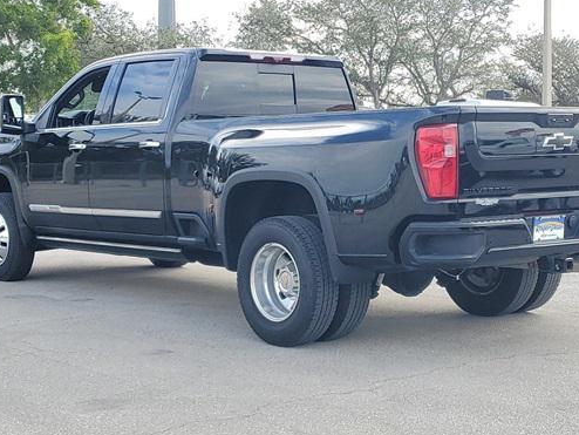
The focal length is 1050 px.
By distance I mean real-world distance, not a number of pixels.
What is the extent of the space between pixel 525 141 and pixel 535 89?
37976 millimetres

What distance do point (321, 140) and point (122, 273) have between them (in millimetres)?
4725

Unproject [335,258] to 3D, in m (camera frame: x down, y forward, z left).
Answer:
(0.25, 6.34, -0.28)

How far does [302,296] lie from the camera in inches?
255

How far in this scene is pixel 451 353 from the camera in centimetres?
650

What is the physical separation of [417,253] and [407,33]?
1514 inches

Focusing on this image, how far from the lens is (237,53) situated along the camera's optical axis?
8.26 metres

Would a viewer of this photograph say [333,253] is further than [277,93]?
No

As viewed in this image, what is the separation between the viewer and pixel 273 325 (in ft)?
22.1

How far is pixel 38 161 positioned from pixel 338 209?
3894 millimetres

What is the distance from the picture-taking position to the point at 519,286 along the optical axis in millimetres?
7547

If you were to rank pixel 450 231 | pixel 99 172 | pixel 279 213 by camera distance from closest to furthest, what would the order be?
1. pixel 450 231
2. pixel 279 213
3. pixel 99 172

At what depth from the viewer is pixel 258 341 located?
6925mm

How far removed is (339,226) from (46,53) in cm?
3564

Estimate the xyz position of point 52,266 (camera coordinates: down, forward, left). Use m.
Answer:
(0.52, 11.13, 2.51)

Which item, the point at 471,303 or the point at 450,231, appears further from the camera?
the point at 471,303

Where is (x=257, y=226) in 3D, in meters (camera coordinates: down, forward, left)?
(0.06, 6.86, 0.21)

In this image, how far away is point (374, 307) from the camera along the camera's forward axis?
8235 mm

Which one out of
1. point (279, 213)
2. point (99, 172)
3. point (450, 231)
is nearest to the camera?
point (450, 231)

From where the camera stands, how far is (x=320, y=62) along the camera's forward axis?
8.77 metres

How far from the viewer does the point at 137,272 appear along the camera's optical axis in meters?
10.6

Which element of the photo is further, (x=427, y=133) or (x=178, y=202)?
(x=178, y=202)

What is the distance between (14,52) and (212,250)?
116ft
